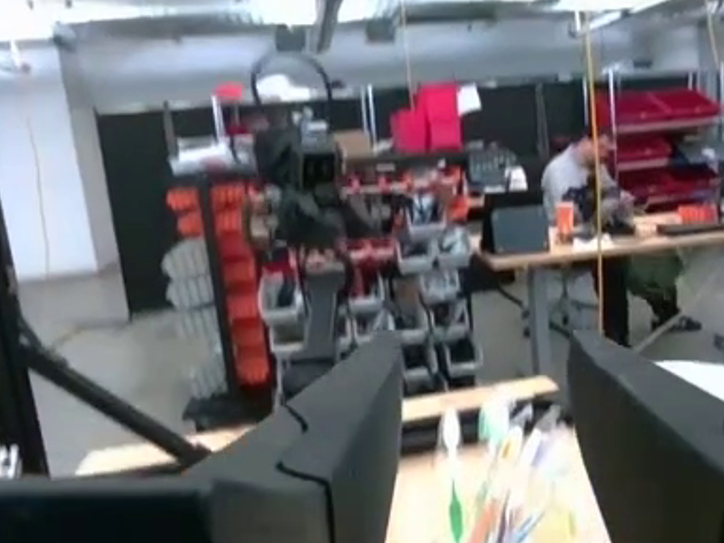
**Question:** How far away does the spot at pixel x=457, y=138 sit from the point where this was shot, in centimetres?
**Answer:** It's roughly 235.6 cm from the lens.

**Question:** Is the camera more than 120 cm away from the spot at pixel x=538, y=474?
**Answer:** No

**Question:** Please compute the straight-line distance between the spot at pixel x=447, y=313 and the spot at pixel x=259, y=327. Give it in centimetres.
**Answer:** roughly 85.0 cm

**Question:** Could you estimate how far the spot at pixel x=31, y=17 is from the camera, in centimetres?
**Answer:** Roughly 461.0 cm from the viewpoint.

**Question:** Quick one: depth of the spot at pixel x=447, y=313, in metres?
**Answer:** I'd estimate 2.473 m.

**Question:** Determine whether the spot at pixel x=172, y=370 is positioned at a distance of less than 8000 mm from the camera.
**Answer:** Yes

